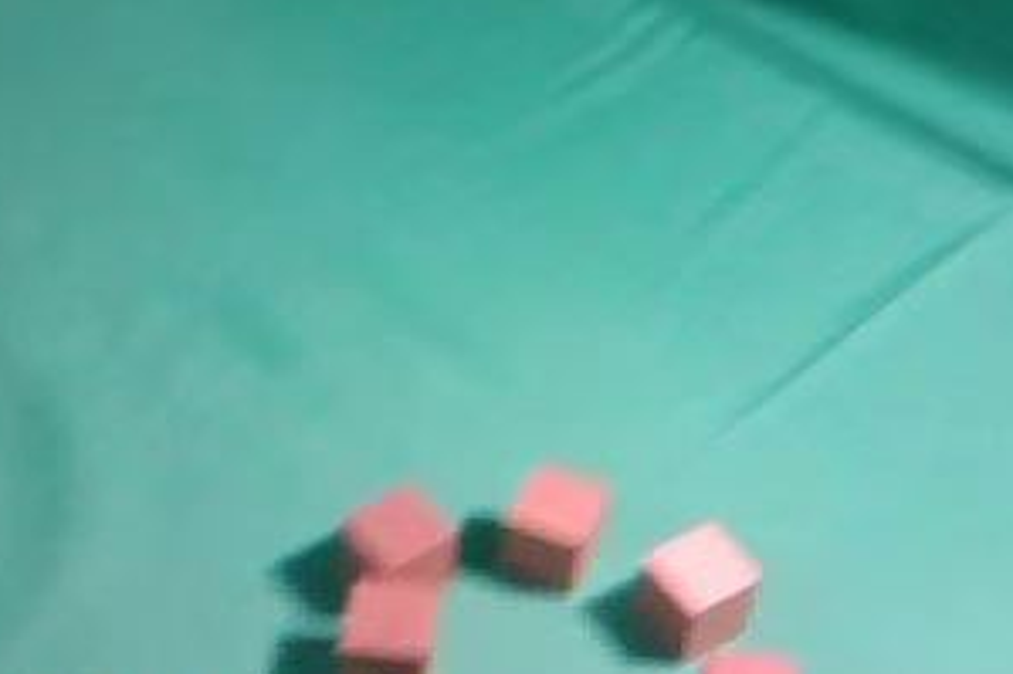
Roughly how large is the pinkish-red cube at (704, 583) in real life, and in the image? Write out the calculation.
Physical size ~ 4.4 cm
Edges: (652, 631), (743, 550)
Size in pixels = sqrt((743 - 652)**2 + (631 - 550)**2) = 122 px
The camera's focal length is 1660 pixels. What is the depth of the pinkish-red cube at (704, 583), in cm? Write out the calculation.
Depth = focal length * physical size / size in pixels = 1660 * 4.4 / 122 = 59.9 cm
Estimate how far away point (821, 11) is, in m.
0.951
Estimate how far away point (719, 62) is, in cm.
92.7
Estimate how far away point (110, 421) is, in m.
0.668
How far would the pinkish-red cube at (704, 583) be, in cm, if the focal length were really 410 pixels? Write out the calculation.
Depth = focal length * physical size / size in pixels = 410 * 4.4 / 122 = 14.8 cm
